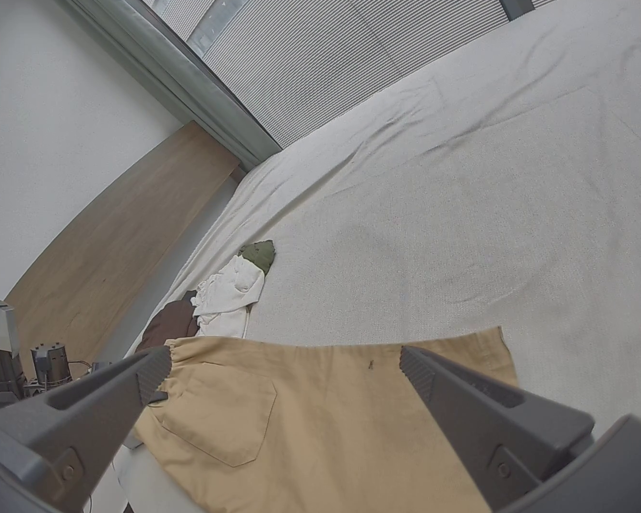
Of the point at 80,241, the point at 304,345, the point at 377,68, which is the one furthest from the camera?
the point at 377,68

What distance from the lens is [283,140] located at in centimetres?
132.0

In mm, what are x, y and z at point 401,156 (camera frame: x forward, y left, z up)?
(483, -172, 201)

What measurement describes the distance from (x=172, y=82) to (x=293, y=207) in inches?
42.72

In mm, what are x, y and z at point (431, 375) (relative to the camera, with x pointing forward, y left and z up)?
(77, -37, -39)

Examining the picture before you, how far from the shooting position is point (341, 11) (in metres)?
0.767

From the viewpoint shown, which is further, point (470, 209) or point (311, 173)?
point (311, 173)

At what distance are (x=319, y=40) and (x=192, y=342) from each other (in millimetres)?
1250

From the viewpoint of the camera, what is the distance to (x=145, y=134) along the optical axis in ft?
3.237

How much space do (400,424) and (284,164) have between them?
1.007 meters

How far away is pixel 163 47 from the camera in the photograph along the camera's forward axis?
0.818 meters

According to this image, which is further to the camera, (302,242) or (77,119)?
(77,119)

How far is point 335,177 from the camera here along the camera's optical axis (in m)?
0.607

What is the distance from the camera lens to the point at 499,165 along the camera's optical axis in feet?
1.002

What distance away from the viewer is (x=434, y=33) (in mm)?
762

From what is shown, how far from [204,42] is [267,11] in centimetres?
41.4

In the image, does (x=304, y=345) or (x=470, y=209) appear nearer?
(x=470, y=209)

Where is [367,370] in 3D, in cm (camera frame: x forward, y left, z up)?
(25.2, -5.0, -11.8)

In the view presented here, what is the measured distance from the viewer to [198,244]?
1094 mm

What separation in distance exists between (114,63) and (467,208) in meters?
1.766

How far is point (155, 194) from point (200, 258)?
41.2 cm

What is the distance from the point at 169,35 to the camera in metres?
0.855

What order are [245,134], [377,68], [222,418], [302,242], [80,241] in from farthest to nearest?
[245,134]
[377,68]
[80,241]
[302,242]
[222,418]
